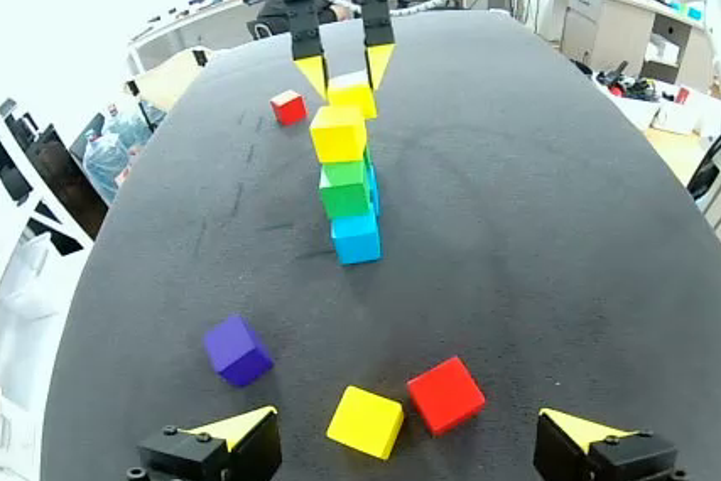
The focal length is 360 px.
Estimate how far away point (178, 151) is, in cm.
38.3
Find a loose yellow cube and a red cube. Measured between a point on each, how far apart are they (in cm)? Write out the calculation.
Loose yellow cube: pixel (365, 422), depth ≈ 17.2 cm
Red cube: pixel (443, 394), depth ≈ 17.8 cm
Difference across the image ≈ 4.2 cm
Depth difference = 17.8 - 17.2 = 0.6 cm
Total distance = √(difference across the image² + depth difference²) = √(4.2² + 0.6²) = 4.2 cm
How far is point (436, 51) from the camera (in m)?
0.477
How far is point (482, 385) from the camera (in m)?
0.205
